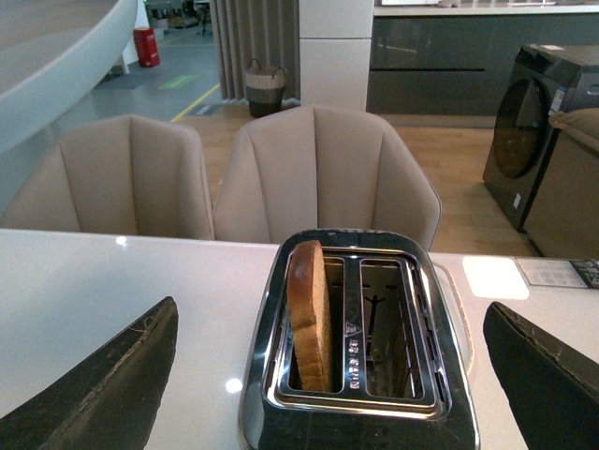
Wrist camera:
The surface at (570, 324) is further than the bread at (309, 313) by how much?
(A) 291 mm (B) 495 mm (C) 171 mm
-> A
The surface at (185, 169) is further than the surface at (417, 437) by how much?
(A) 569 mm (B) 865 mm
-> A
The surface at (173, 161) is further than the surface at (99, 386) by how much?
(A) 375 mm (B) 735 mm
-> B
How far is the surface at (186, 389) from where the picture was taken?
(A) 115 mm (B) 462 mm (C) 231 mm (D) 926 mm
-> B
